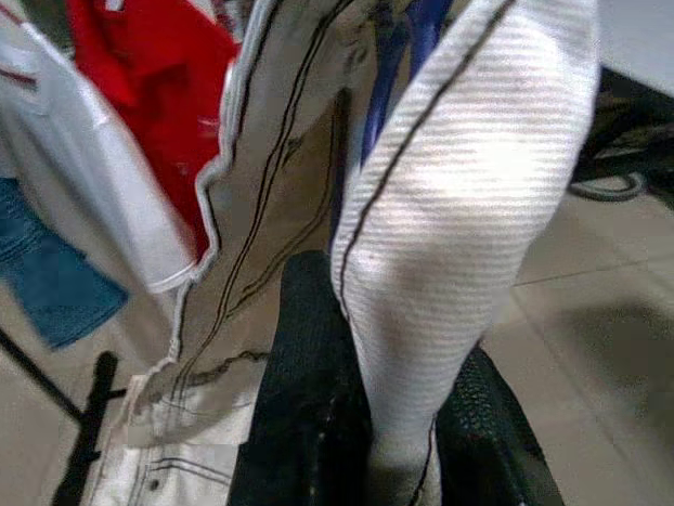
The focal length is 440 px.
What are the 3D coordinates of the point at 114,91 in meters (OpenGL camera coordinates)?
(-0.237, 0.172, -0.460)

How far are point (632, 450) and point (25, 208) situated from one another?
1.03 meters

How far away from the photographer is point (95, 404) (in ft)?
3.07

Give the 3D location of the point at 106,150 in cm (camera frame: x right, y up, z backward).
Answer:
(-22.5, 10.1, -42.3)

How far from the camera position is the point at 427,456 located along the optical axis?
0.194 ft

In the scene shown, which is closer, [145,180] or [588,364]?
[145,180]

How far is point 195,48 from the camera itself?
15.93 inches

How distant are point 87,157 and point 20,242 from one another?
0.12 meters

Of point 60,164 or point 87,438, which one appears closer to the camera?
point 60,164

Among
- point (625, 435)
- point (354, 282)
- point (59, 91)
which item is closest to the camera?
point (354, 282)

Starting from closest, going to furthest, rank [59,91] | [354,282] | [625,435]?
[354,282], [59,91], [625,435]

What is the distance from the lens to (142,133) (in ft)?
1.59

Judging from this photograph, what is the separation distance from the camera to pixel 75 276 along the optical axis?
49.0cm

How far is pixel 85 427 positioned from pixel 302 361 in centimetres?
104.1

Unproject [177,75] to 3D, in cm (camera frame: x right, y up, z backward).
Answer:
(-16.0, 17.8, -43.2)

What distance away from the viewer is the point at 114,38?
1.440ft

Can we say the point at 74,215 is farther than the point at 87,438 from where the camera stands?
No

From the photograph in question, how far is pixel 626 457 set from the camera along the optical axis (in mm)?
802

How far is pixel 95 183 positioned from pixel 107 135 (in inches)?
2.22

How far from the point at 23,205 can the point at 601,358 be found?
103.7 centimetres

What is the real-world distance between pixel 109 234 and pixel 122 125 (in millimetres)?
137

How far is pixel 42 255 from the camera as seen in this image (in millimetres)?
467

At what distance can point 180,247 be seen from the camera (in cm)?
49.4
